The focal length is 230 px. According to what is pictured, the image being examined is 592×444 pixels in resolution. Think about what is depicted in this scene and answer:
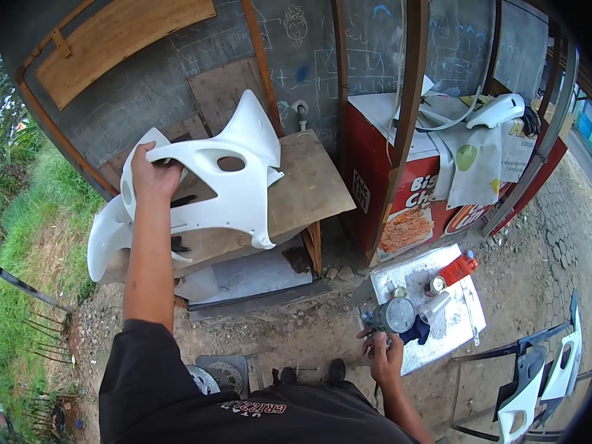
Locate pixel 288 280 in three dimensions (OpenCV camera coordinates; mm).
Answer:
(-49, 382, 1447)

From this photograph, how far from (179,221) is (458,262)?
96.2 centimetres

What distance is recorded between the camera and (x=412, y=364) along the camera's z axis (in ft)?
2.210

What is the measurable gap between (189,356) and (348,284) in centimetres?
131.9

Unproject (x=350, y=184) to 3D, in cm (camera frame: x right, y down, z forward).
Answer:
(32.8, -22.3, 133.0)

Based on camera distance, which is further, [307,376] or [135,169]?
[307,376]

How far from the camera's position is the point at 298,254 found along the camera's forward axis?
1.507 m

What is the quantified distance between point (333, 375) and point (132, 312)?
4.480ft

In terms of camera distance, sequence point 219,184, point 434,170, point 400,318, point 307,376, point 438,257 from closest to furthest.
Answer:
point 400,318 → point 219,184 → point 434,170 → point 438,257 → point 307,376

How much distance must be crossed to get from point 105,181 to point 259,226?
0.961 meters

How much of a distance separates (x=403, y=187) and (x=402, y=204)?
0.367 ft

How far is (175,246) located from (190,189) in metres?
0.264

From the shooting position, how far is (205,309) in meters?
1.528

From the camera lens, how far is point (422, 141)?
2.456 ft

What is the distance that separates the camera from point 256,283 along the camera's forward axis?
4.838ft

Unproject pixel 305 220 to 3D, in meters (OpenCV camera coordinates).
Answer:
(0.031, -0.006, 0.767)

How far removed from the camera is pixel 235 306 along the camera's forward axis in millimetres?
1493

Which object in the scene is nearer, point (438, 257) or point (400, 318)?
point (400, 318)

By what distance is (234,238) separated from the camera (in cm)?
81.2

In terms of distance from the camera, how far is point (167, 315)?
1.161ft

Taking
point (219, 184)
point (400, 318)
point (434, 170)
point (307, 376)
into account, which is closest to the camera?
point (400, 318)

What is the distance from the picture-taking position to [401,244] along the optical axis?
49.10 inches

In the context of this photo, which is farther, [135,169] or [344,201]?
[344,201]
